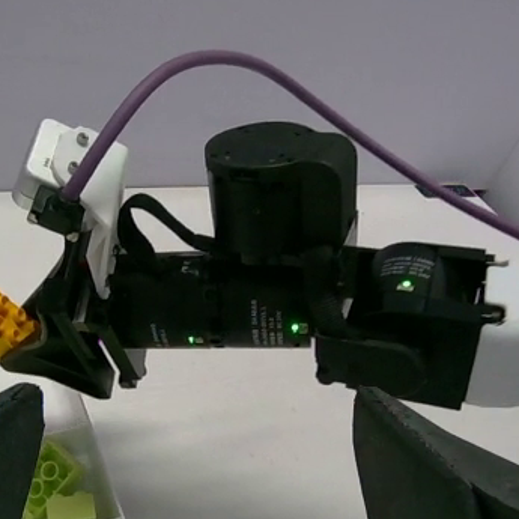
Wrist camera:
Which side of the image, left or right, is farther from the orange-yellow lego at [5, 325]?
right
Suppose the orange-yellow lego at [5, 325] is slid to the left in the camera's view while the gripper stays still. Relative to the gripper, is the orange-yellow lego at [5, 325] moving toward it or away from it?
away from it
